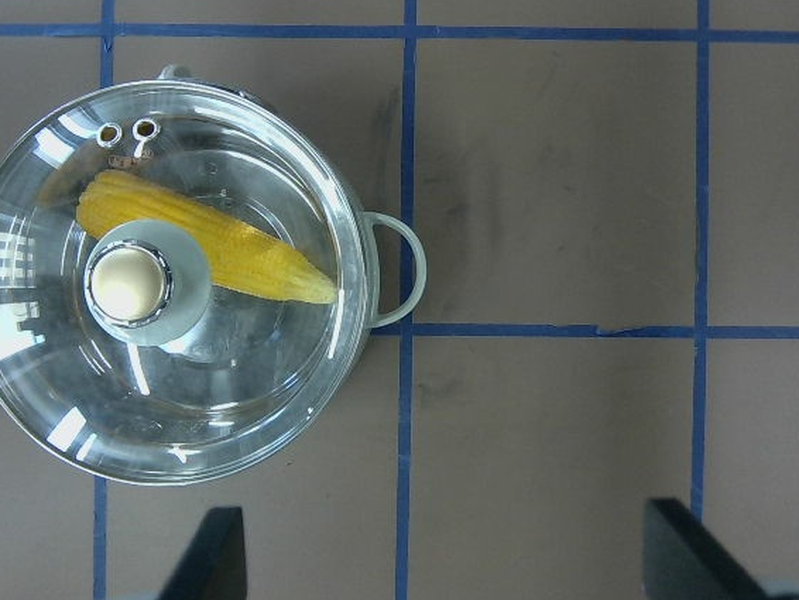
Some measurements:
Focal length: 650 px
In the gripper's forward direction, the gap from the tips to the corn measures 277 millimeters.
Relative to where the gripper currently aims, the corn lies 103 millimeters to the left and 40 millimeters up.
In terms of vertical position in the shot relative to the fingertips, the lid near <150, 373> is further up.
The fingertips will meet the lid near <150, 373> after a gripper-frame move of 186 millimeters to the left, 43 millimeters down and 310 millimeters forward.
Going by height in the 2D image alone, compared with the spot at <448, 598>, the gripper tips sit higher.
